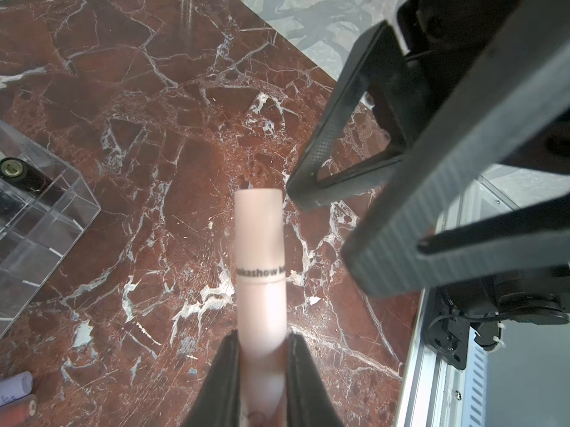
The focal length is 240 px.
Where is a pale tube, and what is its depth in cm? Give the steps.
Pixel: (261, 261)
Edge pixels: (236, 308), (286, 307)
Size in the image = sqrt((286 - 236)^2 + (308 - 307)^2) = 50 px
Actual size: about 1.8 cm
Depth = focal length * actual size / size in the image = 240 * 1.8 / 50 = 8.6 cm
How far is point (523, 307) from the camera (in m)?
0.278
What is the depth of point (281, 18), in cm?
55.3
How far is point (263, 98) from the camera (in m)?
0.418
